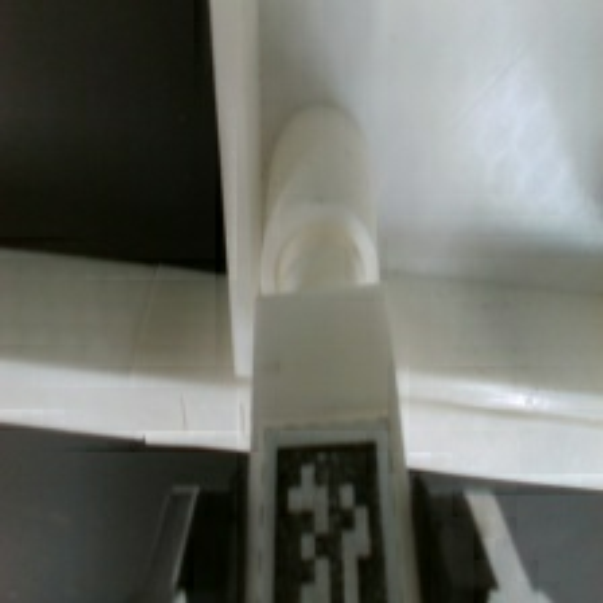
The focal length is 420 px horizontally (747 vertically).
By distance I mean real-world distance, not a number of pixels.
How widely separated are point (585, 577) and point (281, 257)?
224mm

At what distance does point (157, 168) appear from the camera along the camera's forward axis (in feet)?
0.458

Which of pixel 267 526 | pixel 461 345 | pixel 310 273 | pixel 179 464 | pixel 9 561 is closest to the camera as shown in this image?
pixel 267 526

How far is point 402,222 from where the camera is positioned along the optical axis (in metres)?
0.141

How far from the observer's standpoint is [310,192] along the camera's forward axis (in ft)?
0.363

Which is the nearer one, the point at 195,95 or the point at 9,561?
the point at 195,95

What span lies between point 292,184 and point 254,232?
1.3 centimetres

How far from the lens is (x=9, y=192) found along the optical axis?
14.8cm

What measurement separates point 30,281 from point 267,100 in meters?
0.096

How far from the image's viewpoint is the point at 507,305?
0.144 meters

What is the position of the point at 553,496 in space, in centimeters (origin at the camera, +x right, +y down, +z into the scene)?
(12.0, 5.5, 20.7)

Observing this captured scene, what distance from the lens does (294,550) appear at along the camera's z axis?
71 mm

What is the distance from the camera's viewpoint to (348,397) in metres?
0.079

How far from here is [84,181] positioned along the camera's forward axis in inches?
5.67

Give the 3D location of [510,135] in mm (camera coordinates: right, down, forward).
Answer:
(60, -27, 126)

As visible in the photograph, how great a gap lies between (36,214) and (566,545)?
0.260 metres

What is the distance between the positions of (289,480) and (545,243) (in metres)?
0.109

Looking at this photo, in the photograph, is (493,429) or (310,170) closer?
(310,170)

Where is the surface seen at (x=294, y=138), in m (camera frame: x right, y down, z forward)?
(-0.003, -0.026, 0.124)

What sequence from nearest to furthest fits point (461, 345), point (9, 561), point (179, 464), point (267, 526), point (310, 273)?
point (267, 526)
point (310, 273)
point (461, 345)
point (179, 464)
point (9, 561)

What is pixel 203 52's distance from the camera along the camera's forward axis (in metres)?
0.122

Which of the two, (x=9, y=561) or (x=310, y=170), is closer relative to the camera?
(x=310, y=170)

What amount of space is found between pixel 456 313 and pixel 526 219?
2.7 cm
